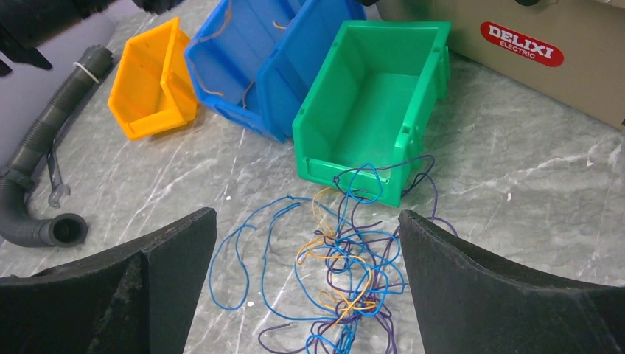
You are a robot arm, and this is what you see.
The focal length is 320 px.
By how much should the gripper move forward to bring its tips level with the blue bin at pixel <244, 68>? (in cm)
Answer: 34.9
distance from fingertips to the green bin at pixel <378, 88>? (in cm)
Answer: 29.5
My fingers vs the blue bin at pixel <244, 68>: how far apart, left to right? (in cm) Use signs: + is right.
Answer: -10.7
